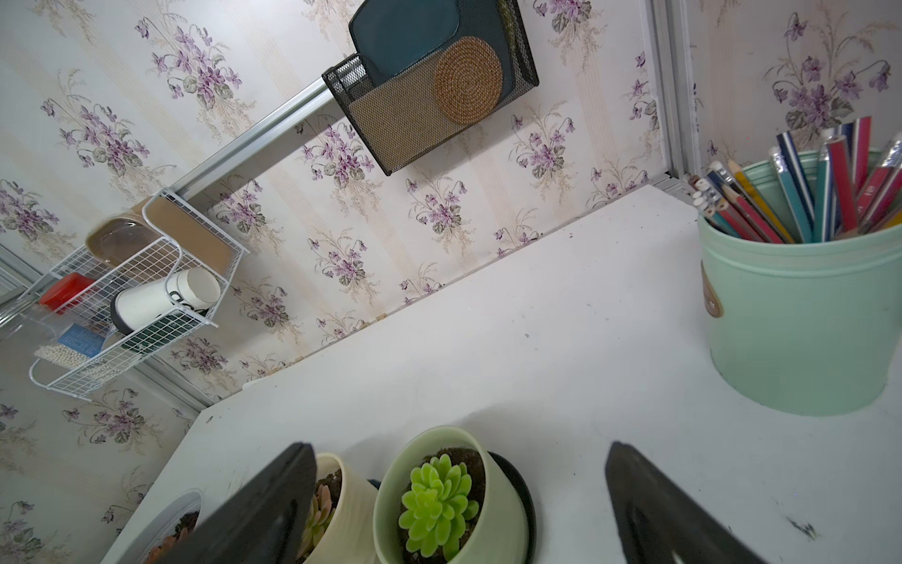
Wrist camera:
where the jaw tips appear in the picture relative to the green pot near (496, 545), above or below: above
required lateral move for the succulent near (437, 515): left
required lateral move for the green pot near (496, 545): right
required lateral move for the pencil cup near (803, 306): right
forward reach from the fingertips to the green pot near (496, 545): 5.8 centimetres
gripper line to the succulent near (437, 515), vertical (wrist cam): 15.4 centimetres down
